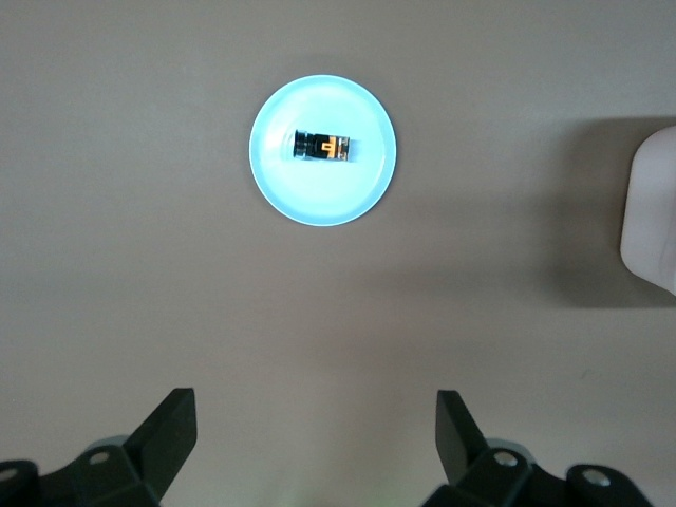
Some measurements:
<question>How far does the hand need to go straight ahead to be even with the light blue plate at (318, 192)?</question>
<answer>About 38.6 centimeters along the axis.</answer>
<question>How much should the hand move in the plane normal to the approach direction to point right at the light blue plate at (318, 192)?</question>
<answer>The gripper should go 2.1 centimeters left and 11.5 centimeters up.</answer>
